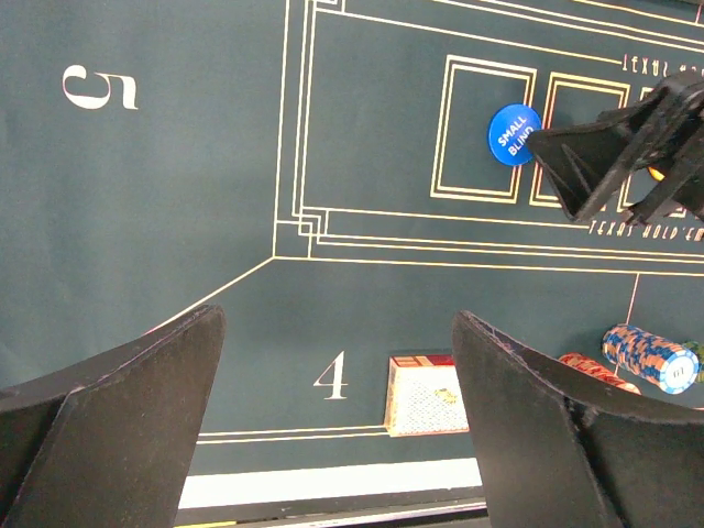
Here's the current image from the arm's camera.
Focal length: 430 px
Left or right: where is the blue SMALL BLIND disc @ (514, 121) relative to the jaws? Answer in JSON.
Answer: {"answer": "right"}
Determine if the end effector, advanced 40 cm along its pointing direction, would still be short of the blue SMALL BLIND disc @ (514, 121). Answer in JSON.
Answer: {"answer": false}
